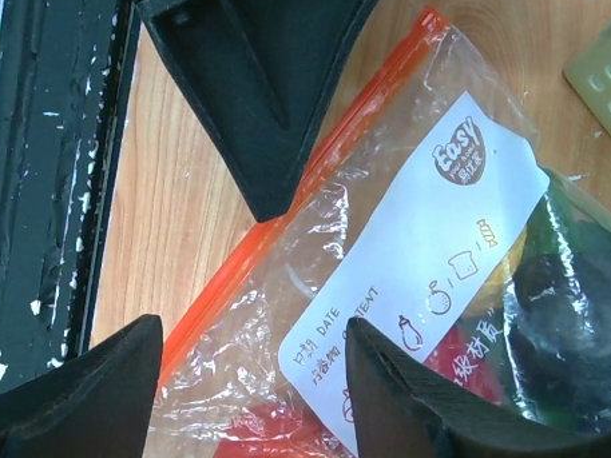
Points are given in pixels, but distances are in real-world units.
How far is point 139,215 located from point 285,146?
0.129m

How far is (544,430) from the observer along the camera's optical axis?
72 millimetres

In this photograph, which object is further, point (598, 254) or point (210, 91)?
point (598, 254)

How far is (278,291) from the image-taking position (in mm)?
223

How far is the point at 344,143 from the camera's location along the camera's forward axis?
0.221 m

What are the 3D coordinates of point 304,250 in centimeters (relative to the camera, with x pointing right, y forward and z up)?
(-0.1, 22.2, -0.9)

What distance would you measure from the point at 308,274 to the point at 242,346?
0.044 m

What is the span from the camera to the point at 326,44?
0.527 ft

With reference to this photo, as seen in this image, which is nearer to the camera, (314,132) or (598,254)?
(314,132)

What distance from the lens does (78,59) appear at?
0.276m

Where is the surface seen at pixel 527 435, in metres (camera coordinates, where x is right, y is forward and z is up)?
(0.029, 0.067, -0.027)

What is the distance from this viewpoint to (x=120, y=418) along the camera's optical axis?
0.348 ft

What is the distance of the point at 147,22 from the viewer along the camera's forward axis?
0.478 feet

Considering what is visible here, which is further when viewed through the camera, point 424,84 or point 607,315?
point 424,84

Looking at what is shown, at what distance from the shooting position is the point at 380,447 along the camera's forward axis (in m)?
0.102

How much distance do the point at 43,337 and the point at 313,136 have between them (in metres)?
0.199

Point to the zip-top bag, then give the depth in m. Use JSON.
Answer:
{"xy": [384, 306], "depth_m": 0.199}

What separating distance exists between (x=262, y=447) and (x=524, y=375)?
0.108 m
